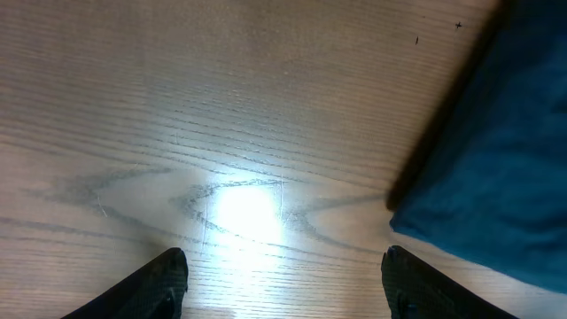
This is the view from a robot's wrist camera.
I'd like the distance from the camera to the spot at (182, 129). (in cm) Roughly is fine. roughly 25 cm
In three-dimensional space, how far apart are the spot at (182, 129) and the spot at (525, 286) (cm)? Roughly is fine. roughly 47 cm
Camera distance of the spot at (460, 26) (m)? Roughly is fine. roughly 0.25 m
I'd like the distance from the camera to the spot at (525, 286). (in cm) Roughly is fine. roughly 38 cm
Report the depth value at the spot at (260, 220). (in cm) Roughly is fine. roughly 29 cm
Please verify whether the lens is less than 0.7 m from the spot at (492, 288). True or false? true
